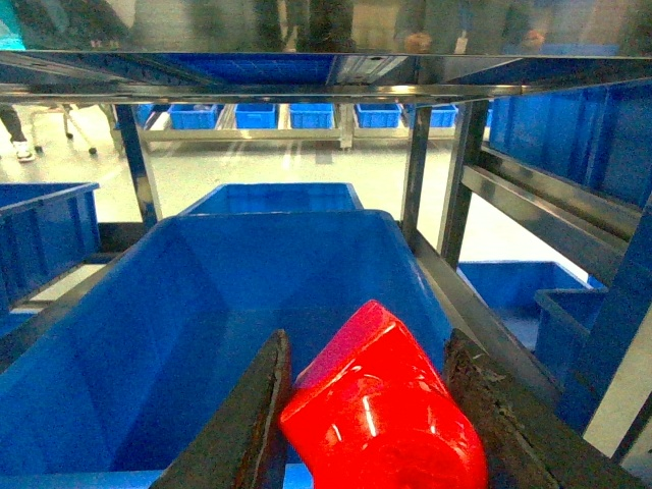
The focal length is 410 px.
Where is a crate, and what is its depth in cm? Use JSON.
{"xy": [184, 326], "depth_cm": 61.1}
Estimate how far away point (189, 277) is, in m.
0.62
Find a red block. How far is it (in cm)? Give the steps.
Pixel: (382, 418)
Edge pixels: (310, 470), (443, 384)
Size in pixels = √((443 - 310)² + (470 - 384)²) = 158 px
Actual size ≈ 2.9 cm
Depth = focal length · actual size / size in pixels = 410 · 2.9 / 158 = 7.5 cm
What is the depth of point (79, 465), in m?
0.34
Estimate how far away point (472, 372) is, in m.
0.08
